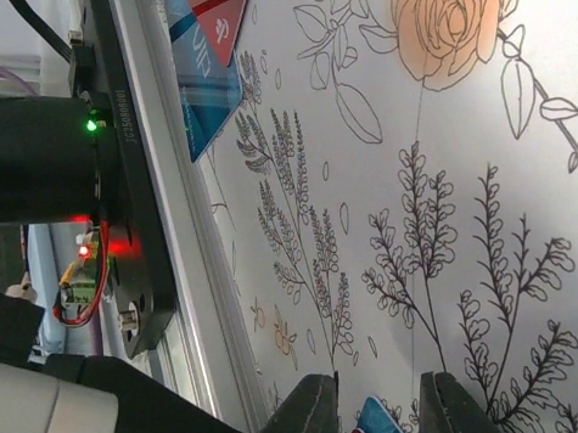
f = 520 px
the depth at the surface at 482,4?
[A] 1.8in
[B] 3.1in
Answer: [B] 3.1in
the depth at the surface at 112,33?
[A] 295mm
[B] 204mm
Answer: [A] 295mm
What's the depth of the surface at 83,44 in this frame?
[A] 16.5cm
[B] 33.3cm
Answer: [B] 33.3cm
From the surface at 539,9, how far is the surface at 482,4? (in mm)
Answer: 11mm
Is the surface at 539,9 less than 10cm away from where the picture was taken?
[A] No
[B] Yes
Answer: [B] Yes
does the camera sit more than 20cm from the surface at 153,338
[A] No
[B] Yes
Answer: [B] Yes
